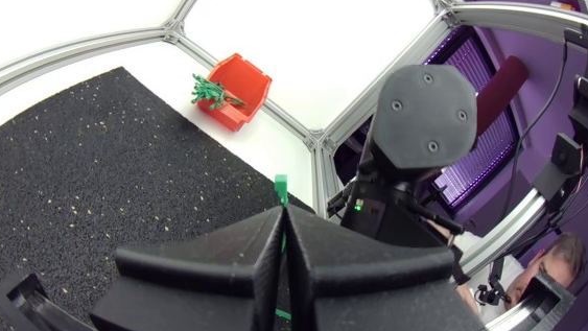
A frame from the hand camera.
> which of the point at (271, 136) and the point at (241, 115) does the camera see from farther away
Reply in plain English.
From the camera's viewpoint, the farther of the point at (271, 136) and the point at (241, 115) is the point at (271, 136).
> Find the difference in distance from the camera, the point at (322, 92) versus the point at (392, 196). Reply in plain English.
How much farther the point at (322, 92) is than the point at (392, 196) from the camera: 66.1cm.
> What depth does the camera see the point at (209, 66) at? Reply in plain English.
In this image, the depth of the point at (209, 66) is roughly 73.6cm.
> Measure the point at (392, 196) to the point at (273, 187), straight line. Reply in plain English.
The segment joining the point at (392, 196) and the point at (273, 187) has a length of 38.7cm.
> what depth is the point at (273, 187) at
Reply in plain English.
The camera is separated from the point at (273, 187) by 52.7cm.
> Camera distance of the point at (112, 96)? Reply in plain English.
The scene depth at the point at (112, 96) is 33.5cm.
